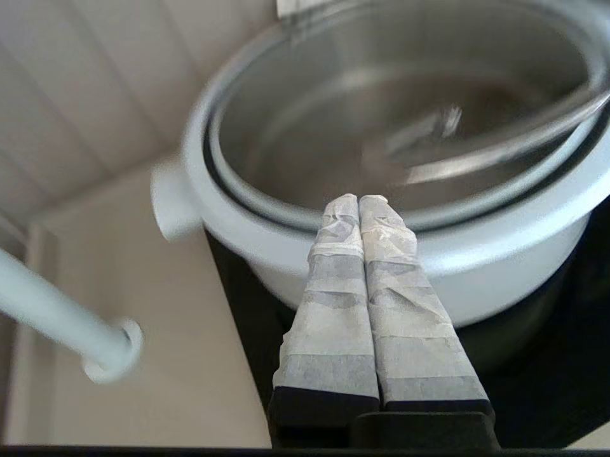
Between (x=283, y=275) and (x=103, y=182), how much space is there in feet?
1.076

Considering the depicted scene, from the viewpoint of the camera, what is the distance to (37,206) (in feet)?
1.639

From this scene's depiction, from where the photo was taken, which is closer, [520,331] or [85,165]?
[520,331]

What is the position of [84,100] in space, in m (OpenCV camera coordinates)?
(-0.231, -0.134, 0.445)

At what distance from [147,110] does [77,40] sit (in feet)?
0.302

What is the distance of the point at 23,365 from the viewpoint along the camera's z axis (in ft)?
1.181

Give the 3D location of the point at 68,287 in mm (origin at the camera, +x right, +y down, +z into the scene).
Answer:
(-248, 62, 444)

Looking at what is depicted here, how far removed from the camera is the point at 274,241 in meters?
0.252

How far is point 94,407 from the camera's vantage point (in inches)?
13.75

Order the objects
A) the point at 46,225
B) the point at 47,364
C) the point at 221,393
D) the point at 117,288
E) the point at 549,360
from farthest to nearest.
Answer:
the point at 46,225, the point at 117,288, the point at 47,364, the point at 221,393, the point at 549,360

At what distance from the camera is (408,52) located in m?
0.439

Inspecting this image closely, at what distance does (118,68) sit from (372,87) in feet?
0.875

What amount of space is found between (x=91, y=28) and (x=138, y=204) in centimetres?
18.4

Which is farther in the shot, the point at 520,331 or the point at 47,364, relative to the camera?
the point at 47,364

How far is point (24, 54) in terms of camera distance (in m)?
0.400

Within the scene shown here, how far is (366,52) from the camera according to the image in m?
0.441

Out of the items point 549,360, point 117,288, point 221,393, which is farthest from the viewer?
point 117,288

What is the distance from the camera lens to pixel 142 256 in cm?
44.1

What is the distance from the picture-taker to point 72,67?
1.381ft

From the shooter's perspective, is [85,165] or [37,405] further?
[85,165]

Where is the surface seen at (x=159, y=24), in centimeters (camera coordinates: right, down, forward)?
(-14.6, -20.5, 42.3)

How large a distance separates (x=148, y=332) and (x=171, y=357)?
38 mm
